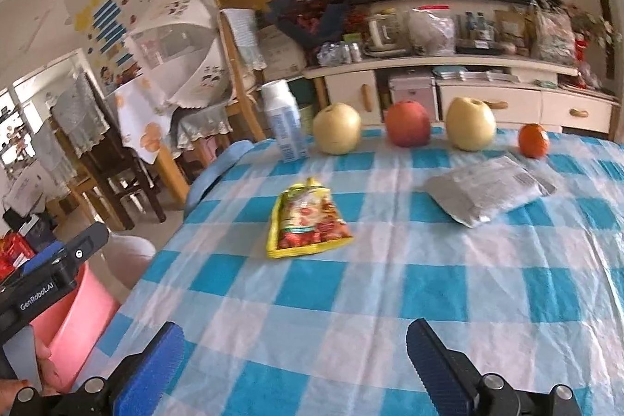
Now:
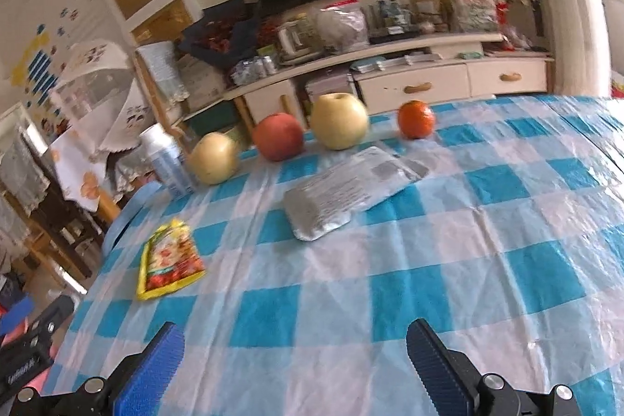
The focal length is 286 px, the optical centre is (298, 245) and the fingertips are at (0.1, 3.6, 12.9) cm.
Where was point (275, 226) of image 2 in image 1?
[424, 207]
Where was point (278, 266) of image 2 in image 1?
[438, 246]
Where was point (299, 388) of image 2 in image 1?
[478, 358]
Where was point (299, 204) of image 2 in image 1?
[450, 192]
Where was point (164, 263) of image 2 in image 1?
[303, 222]
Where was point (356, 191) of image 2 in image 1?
[505, 192]
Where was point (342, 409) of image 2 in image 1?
[515, 378]
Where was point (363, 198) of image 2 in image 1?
[511, 200]
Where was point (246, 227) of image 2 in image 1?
[391, 202]
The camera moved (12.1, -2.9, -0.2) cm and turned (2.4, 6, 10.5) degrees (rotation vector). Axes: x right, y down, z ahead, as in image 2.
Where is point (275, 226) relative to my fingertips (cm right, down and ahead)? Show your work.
Match in image 1: (424, 207)
Lens distortion: too large to triangulate
Estimated depth ≈ 30.2 cm
Right of the camera = (x - centre x) × depth / focal length = (275 - 298) × 30.2 / 286 = -2.4 cm
Down from the camera = (y - centre y) × depth / focal length = (226 - 245) × 30.2 / 286 = -2.0 cm
Offset = (right, down, depth) - fingertips = (-2.4, -2.0, 30.2) - (0.1, 3.6, 12.9) = (-2.5, -5.6, 17.3) cm
If I closed now, would that point be between the fingertips? no
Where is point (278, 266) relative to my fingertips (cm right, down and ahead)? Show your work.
Match in image 1: (438, 246)
Lens distortion: too large to triangulate
Estimated depth ≈ 25.8 cm
Right of the camera = (x - centre x) × depth / focal length = (278 - 298) × 25.8 / 286 = -1.8 cm
Down from the camera = (y - centre y) × depth / focal length = (266 - 245) × 25.8 / 286 = 1.9 cm
Offset = (right, down, depth) - fingertips = (-1.8, 1.9, 25.8) - (0.1, 3.6, 12.9) = (-1.9, -1.7, 12.9) cm
If I closed now, would that point be between the fingertips? no
